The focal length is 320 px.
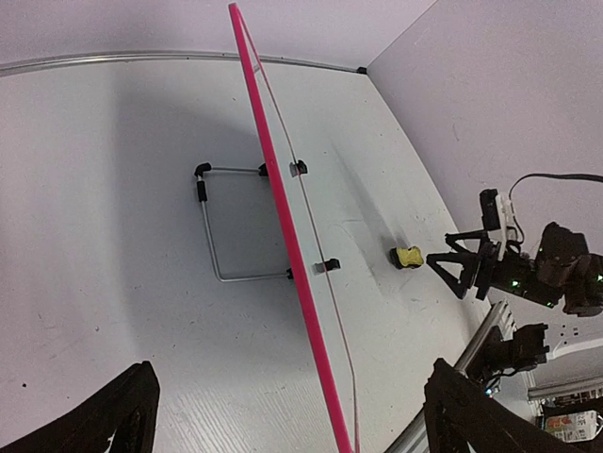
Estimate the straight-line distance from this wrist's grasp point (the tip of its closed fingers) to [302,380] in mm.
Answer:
312

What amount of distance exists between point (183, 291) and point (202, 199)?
0.388 feet

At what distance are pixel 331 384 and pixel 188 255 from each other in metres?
0.265

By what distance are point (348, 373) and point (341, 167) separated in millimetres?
350

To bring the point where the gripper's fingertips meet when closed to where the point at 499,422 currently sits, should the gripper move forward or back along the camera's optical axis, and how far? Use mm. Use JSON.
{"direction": "back", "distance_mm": 39}

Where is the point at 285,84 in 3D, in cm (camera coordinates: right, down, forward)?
(-1.5, -26.7, 59.3)

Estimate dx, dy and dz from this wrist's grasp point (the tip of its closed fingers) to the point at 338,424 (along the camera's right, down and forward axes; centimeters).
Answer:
(2.1, 4.4, 3.6)

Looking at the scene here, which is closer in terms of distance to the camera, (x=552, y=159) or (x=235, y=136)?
(x=235, y=136)

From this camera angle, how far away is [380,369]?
437mm

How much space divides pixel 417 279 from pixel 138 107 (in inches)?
21.80

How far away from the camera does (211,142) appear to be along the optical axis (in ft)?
1.447

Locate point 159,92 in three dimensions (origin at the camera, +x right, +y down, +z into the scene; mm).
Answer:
(-199, -190, 425)

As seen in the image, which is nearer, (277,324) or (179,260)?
(179,260)

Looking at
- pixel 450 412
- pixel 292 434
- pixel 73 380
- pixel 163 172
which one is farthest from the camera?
pixel 163 172

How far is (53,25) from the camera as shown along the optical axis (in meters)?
0.315

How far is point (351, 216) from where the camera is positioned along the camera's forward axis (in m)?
0.534

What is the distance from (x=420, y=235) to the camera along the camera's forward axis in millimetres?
628

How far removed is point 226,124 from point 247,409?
394mm

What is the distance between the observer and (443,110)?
71.5 centimetres

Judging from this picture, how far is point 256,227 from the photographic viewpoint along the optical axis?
0.425 meters

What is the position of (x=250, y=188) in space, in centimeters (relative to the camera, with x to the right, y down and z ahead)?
(-6.0, -4.5, 44.6)

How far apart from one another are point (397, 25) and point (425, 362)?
774 millimetres

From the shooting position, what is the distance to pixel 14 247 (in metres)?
0.249

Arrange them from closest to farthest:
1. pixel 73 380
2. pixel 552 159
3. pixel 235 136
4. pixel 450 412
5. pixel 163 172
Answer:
pixel 450 412, pixel 73 380, pixel 163 172, pixel 235 136, pixel 552 159

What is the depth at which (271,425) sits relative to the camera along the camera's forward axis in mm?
323

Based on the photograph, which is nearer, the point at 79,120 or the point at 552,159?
the point at 79,120

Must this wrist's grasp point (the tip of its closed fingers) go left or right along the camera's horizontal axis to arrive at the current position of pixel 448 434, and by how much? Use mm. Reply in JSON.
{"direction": "right", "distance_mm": 47}
